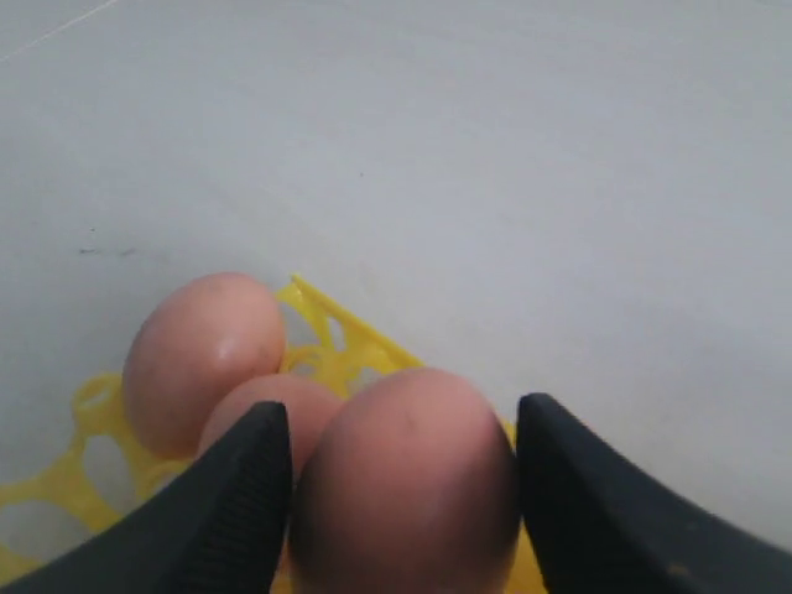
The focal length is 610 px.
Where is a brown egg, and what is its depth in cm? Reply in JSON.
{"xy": [215, 334], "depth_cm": 17.3}
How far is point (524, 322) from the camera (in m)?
0.233
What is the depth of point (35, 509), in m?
0.202
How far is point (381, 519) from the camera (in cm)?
9.5
